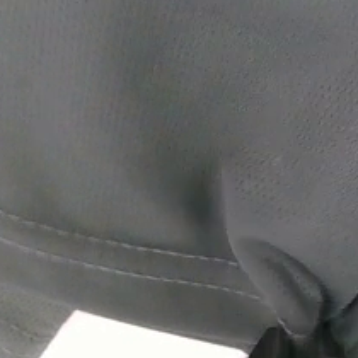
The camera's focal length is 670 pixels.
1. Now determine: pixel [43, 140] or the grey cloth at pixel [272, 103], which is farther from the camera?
Pixel [43, 140].
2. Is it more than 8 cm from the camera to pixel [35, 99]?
Yep.
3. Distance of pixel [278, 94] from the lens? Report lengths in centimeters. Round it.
12 cm.
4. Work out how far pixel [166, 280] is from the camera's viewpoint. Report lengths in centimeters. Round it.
15 cm.
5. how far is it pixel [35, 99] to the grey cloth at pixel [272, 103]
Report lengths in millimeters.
47 mm.
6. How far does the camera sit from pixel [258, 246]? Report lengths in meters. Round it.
0.13 m.
